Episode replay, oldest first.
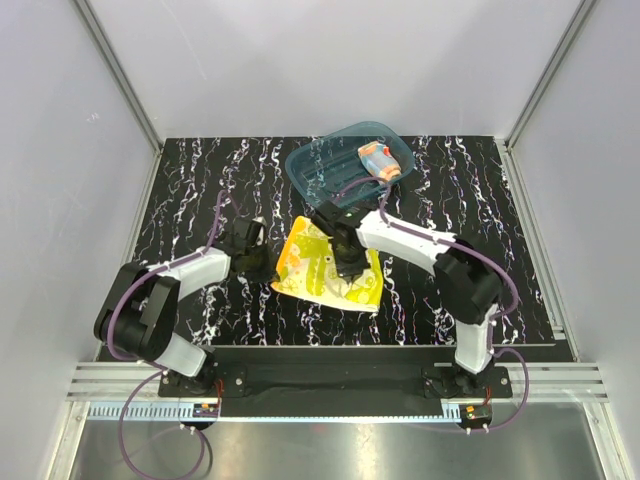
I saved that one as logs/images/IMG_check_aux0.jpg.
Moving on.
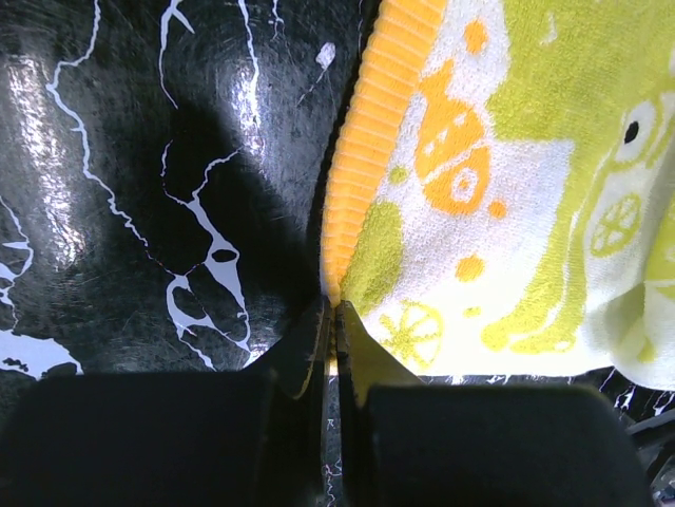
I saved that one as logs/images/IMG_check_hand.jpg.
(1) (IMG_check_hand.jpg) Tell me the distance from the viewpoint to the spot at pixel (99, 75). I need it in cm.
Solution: 9.6 cm
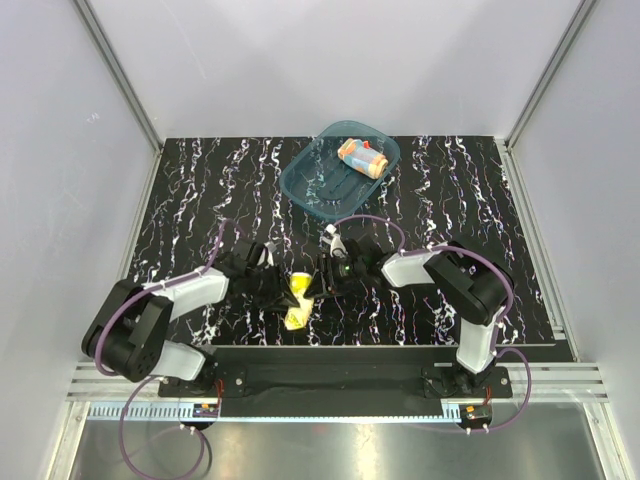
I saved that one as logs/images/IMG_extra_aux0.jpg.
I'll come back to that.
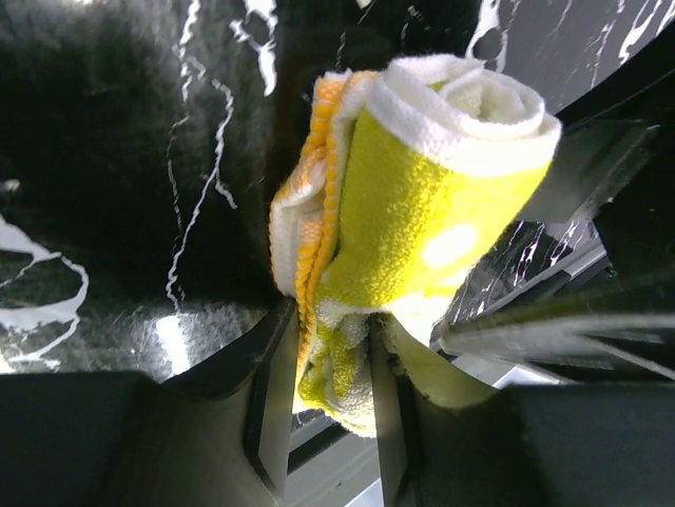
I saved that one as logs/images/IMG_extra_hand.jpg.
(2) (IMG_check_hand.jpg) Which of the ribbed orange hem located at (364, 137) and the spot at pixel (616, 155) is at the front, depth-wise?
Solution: The ribbed orange hem located at (364, 137)
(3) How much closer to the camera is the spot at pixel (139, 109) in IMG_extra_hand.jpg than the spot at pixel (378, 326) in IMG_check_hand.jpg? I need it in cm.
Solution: 7.6 cm
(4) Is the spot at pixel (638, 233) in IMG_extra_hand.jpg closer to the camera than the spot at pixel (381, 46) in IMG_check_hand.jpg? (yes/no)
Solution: No
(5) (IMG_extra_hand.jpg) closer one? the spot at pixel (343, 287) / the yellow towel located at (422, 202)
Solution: The yellow towel located at (422, 202)
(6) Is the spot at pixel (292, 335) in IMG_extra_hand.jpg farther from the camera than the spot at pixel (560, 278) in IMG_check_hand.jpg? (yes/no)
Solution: No
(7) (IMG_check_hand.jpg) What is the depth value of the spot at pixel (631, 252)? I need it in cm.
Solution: 20.7 cm
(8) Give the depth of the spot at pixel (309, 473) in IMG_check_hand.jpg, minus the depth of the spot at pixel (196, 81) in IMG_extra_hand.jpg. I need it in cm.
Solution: -2.5 cm
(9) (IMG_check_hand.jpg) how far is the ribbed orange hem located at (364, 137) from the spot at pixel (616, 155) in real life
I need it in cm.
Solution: 11.9 cm
